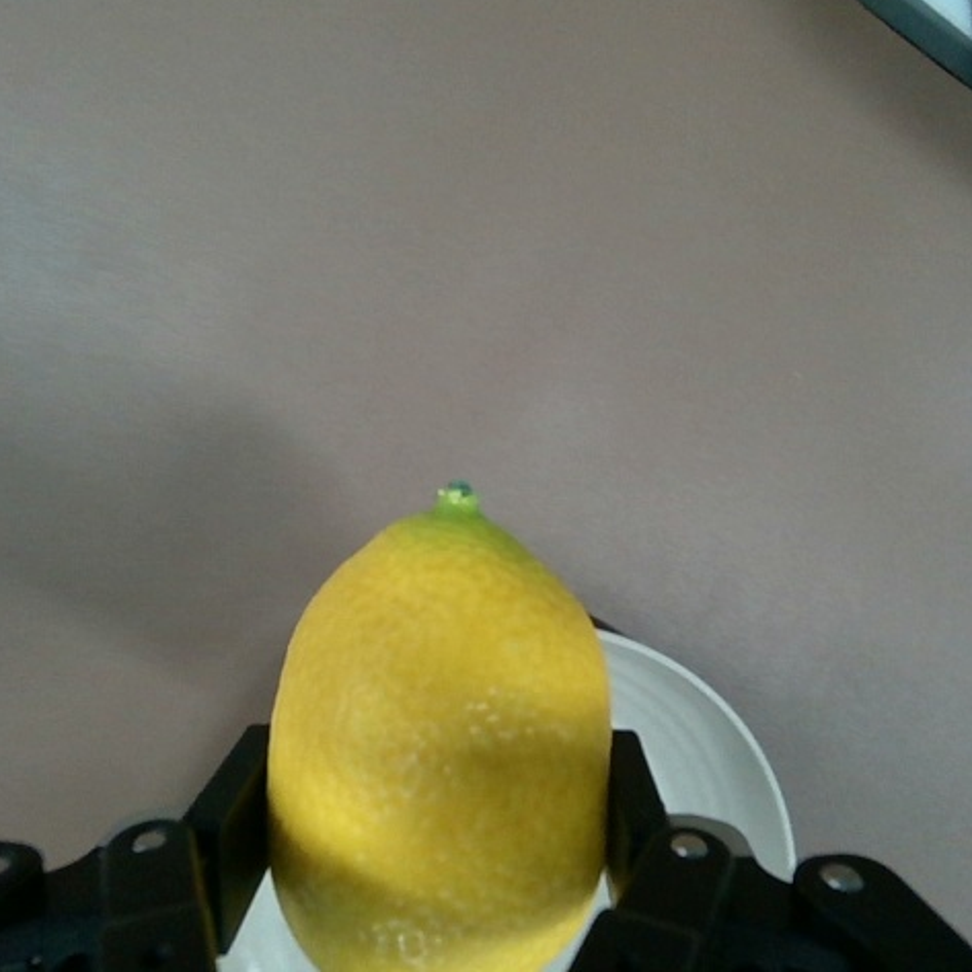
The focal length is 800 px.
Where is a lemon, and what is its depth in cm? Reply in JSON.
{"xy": [436, 788], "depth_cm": 11.6}
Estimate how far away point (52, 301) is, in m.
0.246
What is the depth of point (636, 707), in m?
0.273
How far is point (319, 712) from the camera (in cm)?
12.5
